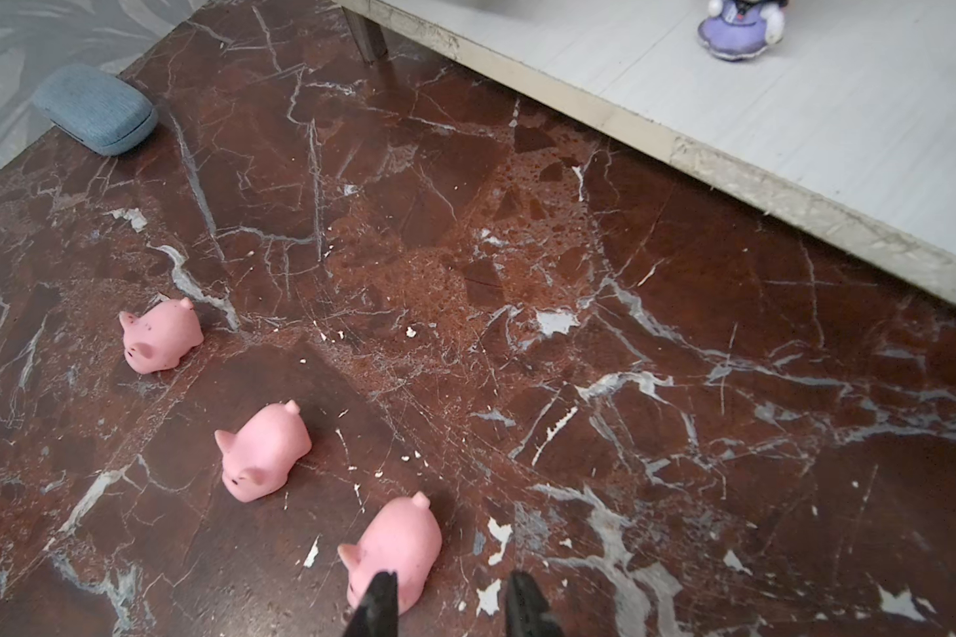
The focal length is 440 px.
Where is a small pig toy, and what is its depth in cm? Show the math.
Position in the image: (398, 544)
Edge pixels: (347, 600), (436, 522)
Size in the image = √((436 - 347)² + (600 - 522)²) = 118 px
Actual size ≈ 4.5 cm
Depth = focal length · actual size / size in the image = 440 · 4.5 / 118 = 16.8 cm
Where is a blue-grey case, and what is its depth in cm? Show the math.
Position in the image: (84, 99)
Edge pixels: (74, 137), (116, 78)
Size in the image = √((116 - 74)² + (137 - 78)²) = 72 px
Actual size ≈ 6.2 cm
Depth = focal length · actual size / size in the image = 440 · 6.2 / 72 = 37.9 cm
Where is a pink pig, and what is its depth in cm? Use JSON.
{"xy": [158, 337], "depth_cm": 25.9}
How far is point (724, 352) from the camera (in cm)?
20.3
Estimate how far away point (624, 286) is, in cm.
23.0
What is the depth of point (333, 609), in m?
0.193
